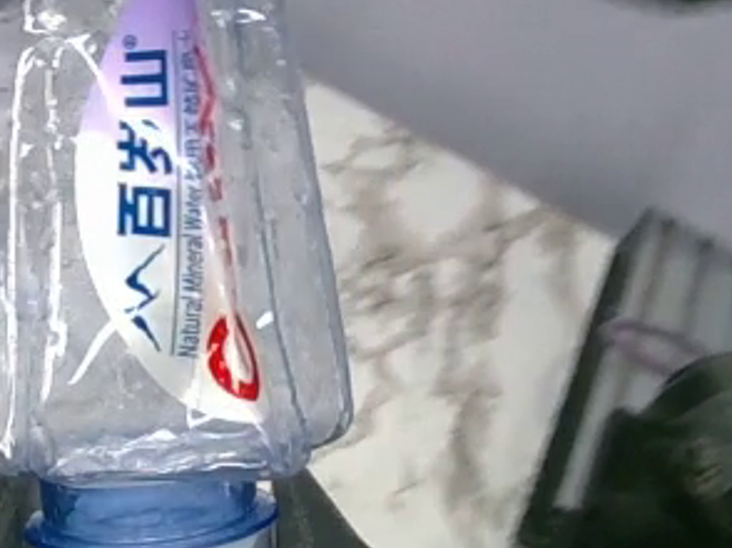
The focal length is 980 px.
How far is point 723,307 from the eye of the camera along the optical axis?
720 millimetres

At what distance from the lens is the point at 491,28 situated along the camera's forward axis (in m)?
0.718

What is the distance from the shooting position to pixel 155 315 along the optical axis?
102 mm

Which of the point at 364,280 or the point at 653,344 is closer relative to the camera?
the point at 364,280

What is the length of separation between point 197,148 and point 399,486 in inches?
16.65

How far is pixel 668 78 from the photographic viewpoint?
2.300 feet

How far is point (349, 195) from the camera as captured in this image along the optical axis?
0.660m

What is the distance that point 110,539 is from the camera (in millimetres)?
105

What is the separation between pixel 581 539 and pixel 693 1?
344 mm

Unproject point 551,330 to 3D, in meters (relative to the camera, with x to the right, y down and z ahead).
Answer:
(0.114, 0.036, 0.641)

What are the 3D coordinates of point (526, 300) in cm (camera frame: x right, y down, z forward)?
(10.0, 1.8, 65.2)

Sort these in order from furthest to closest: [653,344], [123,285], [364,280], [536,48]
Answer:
[536,48]
[653,344]
[364,280]
[123,285]

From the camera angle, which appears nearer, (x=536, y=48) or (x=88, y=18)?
(x=88, y=18)

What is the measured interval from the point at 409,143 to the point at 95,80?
63.1 centimetres

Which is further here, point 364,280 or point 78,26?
point 364,280

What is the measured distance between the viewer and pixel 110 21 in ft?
0.337

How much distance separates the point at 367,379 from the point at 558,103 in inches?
11.36

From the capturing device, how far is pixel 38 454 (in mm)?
105

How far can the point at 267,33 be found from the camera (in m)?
0.109

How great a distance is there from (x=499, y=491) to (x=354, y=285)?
15.2cm

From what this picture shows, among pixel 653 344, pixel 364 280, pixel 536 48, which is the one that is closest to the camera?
pixel 364 280

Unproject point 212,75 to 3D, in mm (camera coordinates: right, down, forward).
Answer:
(-16, -21, 104)

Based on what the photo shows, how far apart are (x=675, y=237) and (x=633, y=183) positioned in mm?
51
